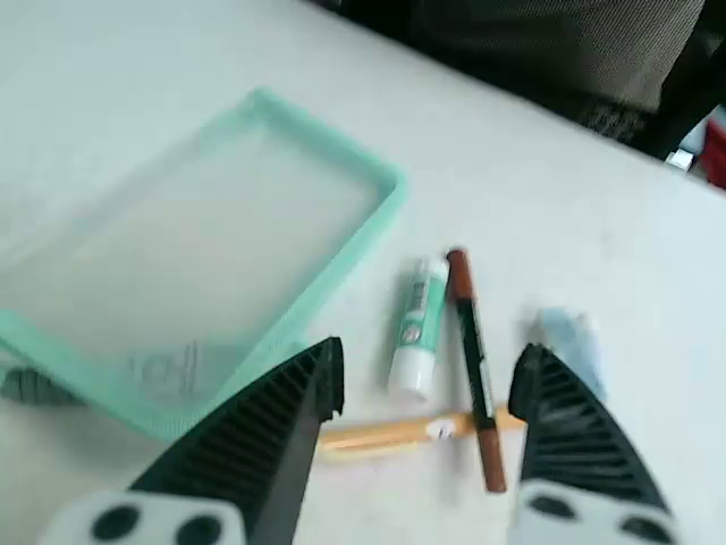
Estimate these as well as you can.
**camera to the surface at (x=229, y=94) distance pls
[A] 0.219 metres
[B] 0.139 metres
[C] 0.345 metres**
[C] 0.345 metres

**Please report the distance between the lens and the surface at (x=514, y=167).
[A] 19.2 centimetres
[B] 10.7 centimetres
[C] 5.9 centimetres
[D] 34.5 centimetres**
[D] 34.5 centimetres

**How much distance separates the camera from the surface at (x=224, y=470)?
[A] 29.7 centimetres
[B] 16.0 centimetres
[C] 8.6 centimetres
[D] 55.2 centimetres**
[C] 8.6 centimetres

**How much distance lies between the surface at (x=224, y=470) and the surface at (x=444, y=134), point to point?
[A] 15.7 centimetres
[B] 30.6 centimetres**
[B] 30.6 centimetres

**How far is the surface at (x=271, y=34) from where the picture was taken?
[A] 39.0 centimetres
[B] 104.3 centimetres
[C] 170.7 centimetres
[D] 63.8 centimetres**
[A] 39.0 centimetres

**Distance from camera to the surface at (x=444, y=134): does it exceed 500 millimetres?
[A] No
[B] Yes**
[A] No

